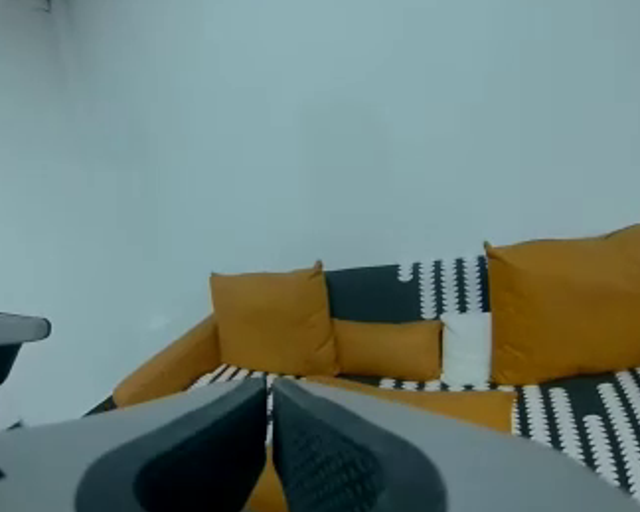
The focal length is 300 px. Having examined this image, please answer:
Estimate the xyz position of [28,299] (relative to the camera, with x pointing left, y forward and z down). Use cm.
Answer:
(144.8, 107.5, 25.7)

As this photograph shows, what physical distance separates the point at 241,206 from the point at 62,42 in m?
1.67

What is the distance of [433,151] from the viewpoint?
836 millimetres

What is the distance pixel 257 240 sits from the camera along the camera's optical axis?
1171 millimetres

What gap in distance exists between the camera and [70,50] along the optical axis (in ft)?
3.89

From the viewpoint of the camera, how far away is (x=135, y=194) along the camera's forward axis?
1356mm

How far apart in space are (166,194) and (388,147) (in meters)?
1.02

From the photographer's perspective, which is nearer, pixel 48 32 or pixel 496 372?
pixel 496 372

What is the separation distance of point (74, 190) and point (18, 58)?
0.88 metres

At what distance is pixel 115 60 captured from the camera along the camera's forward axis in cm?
111.5

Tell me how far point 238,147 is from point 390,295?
0.77 metres

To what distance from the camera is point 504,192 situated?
0.80 m

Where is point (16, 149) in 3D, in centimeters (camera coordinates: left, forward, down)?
(155.9, 100.4, -53.7)

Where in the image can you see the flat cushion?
(437, 408)

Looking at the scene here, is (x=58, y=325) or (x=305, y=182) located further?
(x=58, y=325)

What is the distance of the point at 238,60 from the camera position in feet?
3.06

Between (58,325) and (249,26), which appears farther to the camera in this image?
(58,325)

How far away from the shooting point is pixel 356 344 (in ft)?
3.08
